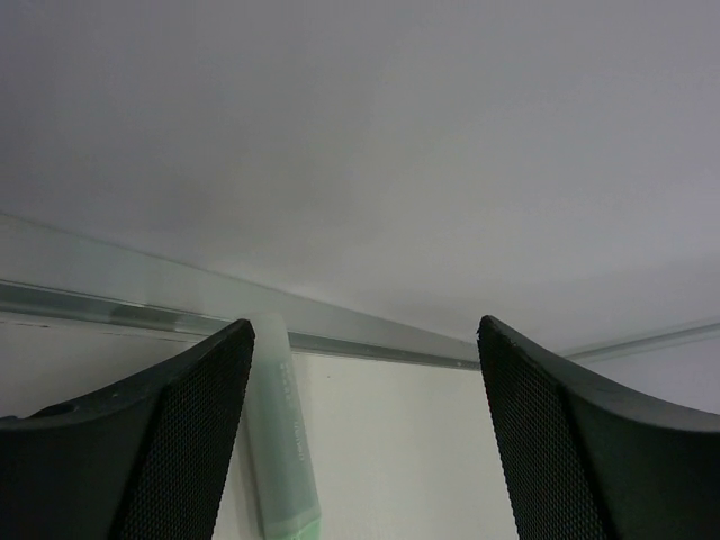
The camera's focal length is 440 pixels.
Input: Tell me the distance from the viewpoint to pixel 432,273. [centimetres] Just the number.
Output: 24.8
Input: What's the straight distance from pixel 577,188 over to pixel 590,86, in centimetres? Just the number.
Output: 6.5
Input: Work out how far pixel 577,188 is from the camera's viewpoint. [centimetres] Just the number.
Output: 17.3
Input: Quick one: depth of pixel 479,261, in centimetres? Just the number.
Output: 23.9
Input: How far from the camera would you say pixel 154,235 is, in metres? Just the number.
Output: 0.153
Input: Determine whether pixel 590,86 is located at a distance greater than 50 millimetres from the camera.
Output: Yep.
